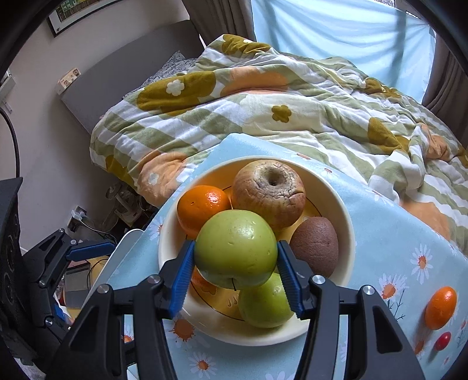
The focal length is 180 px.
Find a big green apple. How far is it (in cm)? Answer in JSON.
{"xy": [236, 250], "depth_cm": 9.3}
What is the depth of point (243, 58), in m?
0.639
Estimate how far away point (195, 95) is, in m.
0.613
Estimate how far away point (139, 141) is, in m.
0.585
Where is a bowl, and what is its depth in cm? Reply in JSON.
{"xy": [210, 307], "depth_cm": 15.9}
